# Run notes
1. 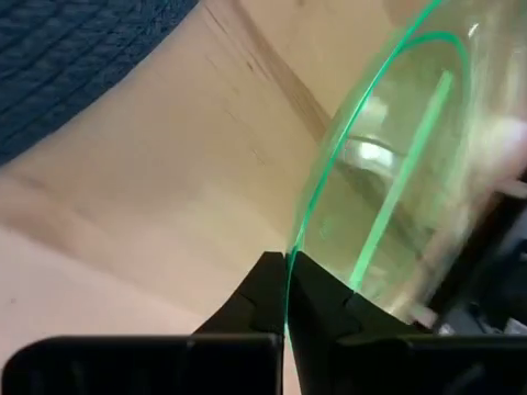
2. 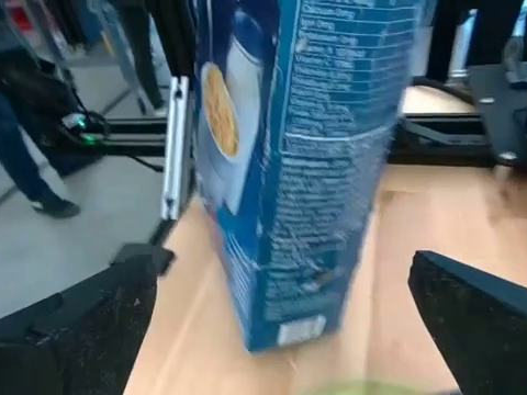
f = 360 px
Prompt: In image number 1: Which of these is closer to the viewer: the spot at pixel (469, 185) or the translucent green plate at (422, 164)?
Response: The translucent green plate at (422, 164)

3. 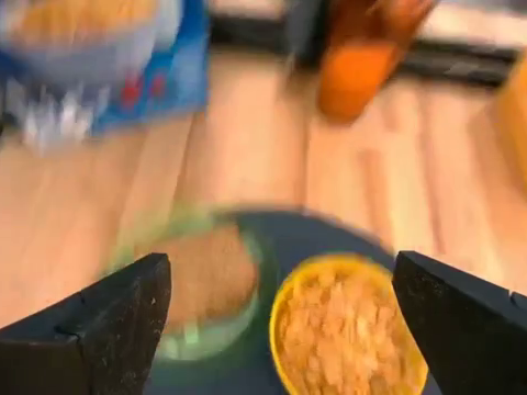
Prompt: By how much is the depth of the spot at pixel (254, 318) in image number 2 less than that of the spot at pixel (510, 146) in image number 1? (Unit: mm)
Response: 51 mm

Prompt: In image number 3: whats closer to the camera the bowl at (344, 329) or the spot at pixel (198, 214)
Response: The bowl at (344, 329)

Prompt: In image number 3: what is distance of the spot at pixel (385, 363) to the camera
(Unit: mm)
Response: 271 mm

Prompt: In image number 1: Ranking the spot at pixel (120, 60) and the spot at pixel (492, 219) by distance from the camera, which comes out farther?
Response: The spot at pixel (492, 219)

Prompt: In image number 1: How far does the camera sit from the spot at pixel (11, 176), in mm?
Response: 88 mm

